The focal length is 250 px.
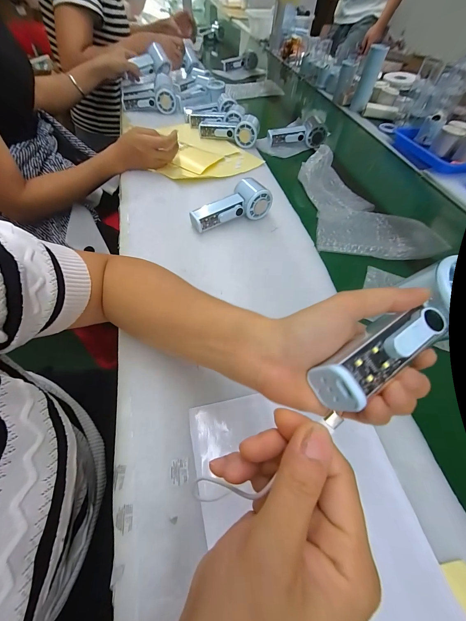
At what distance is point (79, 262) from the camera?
24.8 centimetres

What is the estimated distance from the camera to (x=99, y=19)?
0.797 metres

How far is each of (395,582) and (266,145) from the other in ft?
2.875

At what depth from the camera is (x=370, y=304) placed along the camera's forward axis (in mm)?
171

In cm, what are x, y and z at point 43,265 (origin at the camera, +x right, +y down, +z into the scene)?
(-15.9, -3.7, 21.0)

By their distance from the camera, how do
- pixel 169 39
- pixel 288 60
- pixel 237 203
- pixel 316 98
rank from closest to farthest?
pixel 237 203 < pixel 169 39 < pixel 316 98 < pixel 288 60

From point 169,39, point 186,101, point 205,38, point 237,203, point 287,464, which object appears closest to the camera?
point 287,464

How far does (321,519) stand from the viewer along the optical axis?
0.118 m

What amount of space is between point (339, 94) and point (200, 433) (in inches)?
52.39

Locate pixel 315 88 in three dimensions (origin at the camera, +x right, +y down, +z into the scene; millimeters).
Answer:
(355, -956, 1130)

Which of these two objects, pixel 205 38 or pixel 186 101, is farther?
pixel 205 38

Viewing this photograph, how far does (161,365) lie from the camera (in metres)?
0.307

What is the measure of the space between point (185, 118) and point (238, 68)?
671 mm

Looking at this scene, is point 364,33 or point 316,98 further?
point 364,33

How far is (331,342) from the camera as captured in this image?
0.160 metres

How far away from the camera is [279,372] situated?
0.558 feet

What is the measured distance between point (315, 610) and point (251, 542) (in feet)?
0.110

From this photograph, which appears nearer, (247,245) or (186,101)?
(247,245)

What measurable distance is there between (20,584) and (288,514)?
0.193m

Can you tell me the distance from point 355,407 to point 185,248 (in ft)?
1.402

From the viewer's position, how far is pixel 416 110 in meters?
0.897

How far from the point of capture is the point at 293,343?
0.536 feet

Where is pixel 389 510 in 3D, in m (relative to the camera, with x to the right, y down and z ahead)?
(0.152, 0.196, 0.239)
